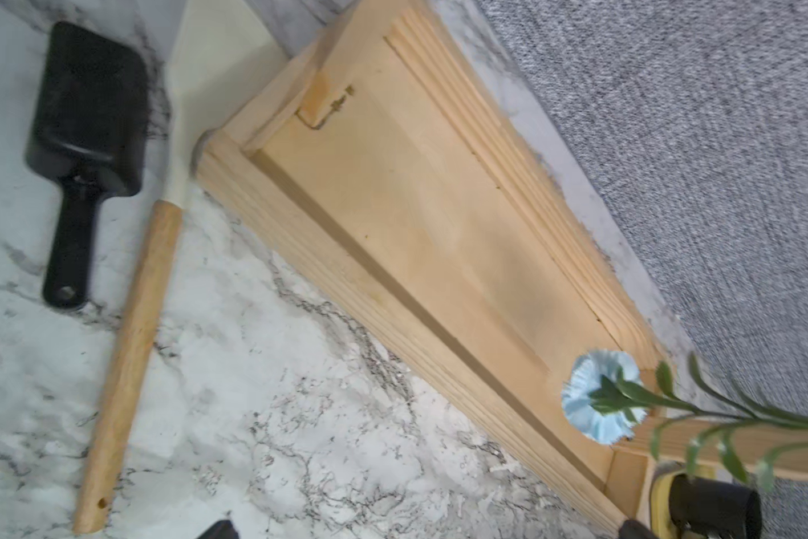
In a left-right flipped copy of this picture, which side would the spatula at (227, 59) be on relative to the blue flower at (603, 363), right or left?
A) left
B) right
Answer: B
To slip past the spatula at (227, 59) without contact, should the gripper travel along the left or right part of the frame?
A) right
B) left
Answer: A
Is the blue flower at (603, 363) lost if only the left half of the frame is kept?
A) yes
B) no
Answer: A
